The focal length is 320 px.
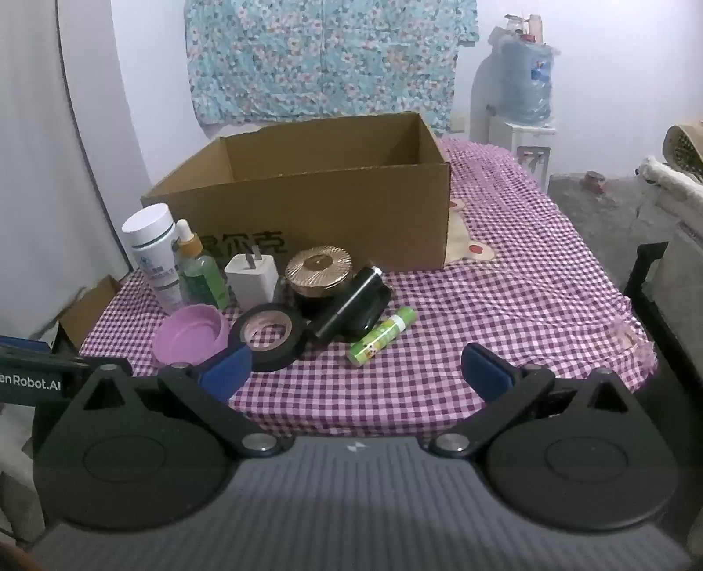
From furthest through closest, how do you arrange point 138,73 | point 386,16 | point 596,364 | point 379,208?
1. point 386,16
2. point 138,73
3. point 379,208
4. point 596,364

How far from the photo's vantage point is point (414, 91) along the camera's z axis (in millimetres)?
1437

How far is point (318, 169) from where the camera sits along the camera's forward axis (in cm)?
52.5

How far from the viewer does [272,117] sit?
59.16 inches

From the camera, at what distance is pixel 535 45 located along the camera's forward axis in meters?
1.062

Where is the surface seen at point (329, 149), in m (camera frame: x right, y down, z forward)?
(-0.042, -0.193, 0.504)

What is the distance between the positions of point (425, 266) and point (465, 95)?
145.9cm

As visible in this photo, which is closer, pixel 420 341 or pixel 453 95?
pixel 420 341

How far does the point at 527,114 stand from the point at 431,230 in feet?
4.485

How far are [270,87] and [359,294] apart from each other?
148.5 cm

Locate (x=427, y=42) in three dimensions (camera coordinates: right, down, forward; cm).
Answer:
(33.6, -107.7, 128.3)

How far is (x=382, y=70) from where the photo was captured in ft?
4.507

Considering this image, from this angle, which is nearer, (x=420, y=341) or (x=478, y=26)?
(x=420, y=341)

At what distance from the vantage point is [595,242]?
116.4cm

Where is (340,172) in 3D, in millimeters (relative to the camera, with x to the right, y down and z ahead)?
(-15, -90, 297)

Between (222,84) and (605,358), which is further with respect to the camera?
(222,84)

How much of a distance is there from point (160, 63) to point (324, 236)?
1.356 meters

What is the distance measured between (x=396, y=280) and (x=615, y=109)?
78.48 inches

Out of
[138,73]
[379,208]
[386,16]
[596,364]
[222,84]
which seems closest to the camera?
[596,364]

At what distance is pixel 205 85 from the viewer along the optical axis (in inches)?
53.59

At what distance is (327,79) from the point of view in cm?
139.9

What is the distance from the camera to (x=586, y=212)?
4.400 ft

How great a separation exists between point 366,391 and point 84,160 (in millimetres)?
1422
